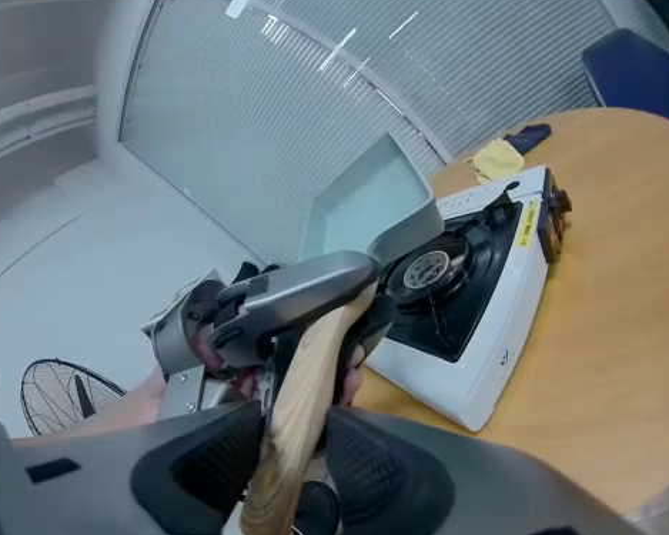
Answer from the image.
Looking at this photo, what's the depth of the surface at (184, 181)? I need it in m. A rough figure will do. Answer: The surface at (184, 181) sits about 1.06 metres away.
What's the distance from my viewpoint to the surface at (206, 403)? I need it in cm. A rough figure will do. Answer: Close to 8 centimetres.
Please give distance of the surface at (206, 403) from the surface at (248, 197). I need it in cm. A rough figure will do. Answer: Close to 115 centimetres.
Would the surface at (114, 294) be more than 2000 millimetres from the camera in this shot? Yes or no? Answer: No.
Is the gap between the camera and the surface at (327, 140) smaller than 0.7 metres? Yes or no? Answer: No.
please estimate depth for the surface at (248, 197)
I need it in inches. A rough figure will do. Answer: Close to 42 inches.
